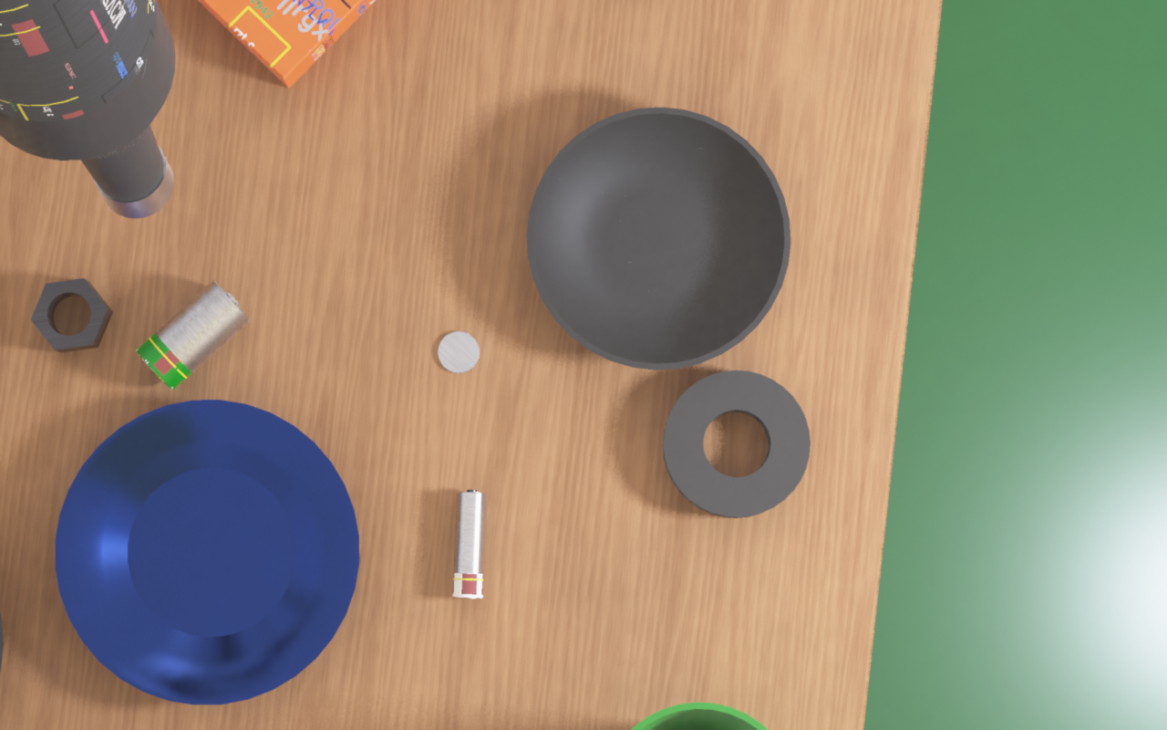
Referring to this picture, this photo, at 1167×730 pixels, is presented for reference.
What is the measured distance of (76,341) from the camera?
145.9 cm

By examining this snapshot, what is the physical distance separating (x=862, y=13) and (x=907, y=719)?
729mm

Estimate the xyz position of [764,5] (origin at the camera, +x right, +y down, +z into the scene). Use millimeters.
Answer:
(88, -174, 1489)

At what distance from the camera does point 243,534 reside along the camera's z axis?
57.68 inches

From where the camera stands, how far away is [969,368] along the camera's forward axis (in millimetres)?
2102

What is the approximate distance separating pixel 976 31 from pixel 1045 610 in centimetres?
40.0

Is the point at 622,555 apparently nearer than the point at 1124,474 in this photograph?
Yes

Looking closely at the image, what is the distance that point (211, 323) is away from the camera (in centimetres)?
145.1

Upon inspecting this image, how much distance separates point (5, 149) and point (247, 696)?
290 millimetres

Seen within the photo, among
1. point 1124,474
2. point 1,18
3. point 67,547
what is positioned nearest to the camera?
point 1,18

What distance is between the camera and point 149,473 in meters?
1.463

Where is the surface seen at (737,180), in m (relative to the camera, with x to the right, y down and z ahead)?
(0.074, -0.088, 1.469)

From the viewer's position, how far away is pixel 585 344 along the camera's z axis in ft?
4.748

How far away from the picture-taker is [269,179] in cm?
148.2

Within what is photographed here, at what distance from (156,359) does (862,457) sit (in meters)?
0.339

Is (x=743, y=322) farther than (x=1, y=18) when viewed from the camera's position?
Yes

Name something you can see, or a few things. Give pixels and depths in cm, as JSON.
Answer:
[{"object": "nut", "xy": [50, 304], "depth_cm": 146.2}]

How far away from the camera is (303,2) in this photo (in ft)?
4.794
